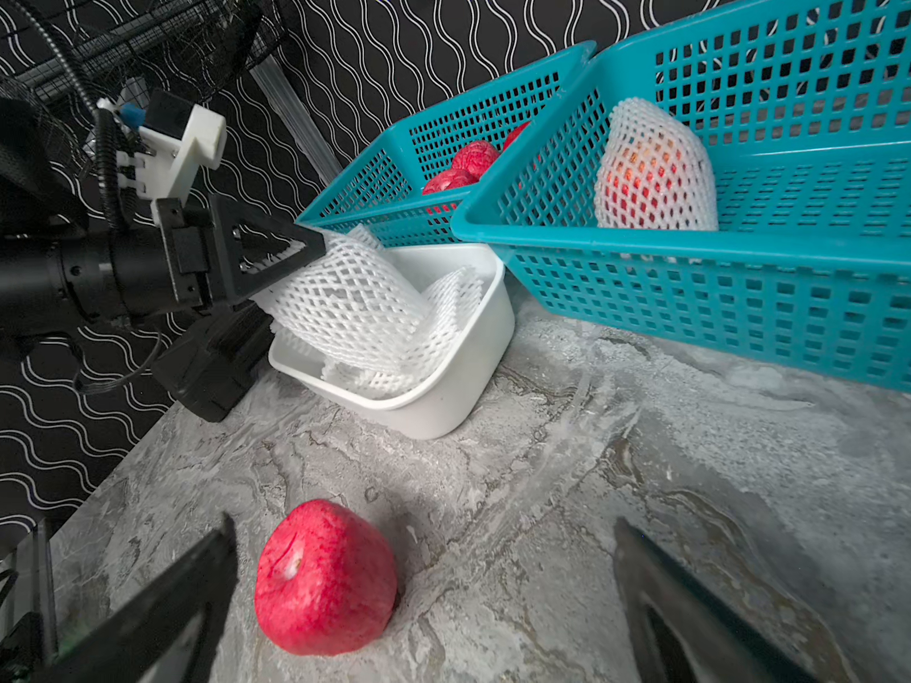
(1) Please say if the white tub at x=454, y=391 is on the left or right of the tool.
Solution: Right.
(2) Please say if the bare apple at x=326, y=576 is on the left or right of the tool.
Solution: Left.
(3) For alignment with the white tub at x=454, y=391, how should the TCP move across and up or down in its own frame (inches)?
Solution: Right by 0.6in and down by 2.5in.
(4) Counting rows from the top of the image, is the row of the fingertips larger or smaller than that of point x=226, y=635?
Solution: Smaller.
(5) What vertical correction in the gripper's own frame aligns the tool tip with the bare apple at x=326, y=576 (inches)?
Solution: Down by 3.9in.
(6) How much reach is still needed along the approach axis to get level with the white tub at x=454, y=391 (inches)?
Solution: 6.3in.
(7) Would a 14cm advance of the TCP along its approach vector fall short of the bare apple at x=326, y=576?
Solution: No.
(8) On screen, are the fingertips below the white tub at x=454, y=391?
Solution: Yes.
